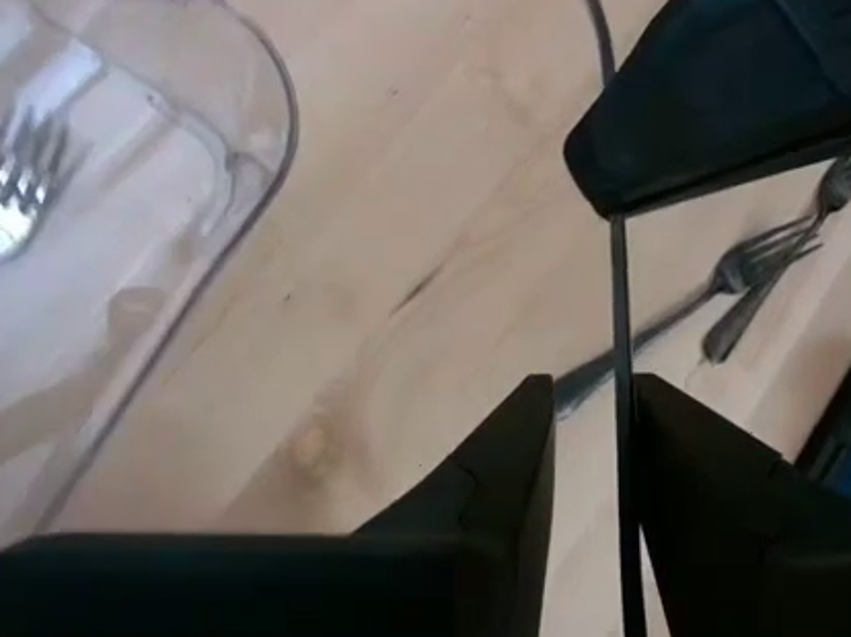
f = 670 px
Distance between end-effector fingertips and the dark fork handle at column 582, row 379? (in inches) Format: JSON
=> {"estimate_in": 8.2}
